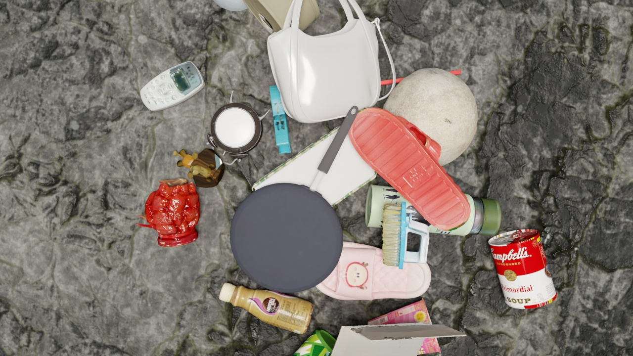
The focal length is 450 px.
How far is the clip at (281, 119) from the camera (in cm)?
79.3
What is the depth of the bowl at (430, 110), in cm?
77.9
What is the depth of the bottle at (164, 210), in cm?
79.4
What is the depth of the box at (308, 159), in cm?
81.3
